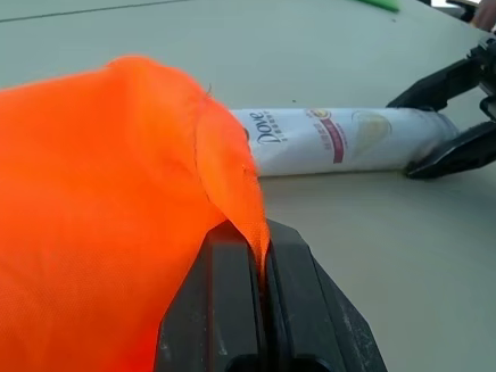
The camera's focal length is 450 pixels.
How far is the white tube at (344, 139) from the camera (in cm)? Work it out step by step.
True size: about 3.5 cm
Edge pixels: (344, 109), (345, 171)
Size in the image = sqrt((345 - 344)^2 + (171 - 109)^2) = 62 px
Distance = focal length * true size / size in the image = 450 * 3.5 / 62 = 25.4 cm
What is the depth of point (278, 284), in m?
0.071
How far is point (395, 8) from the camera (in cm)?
57.3
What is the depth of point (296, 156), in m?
0.234
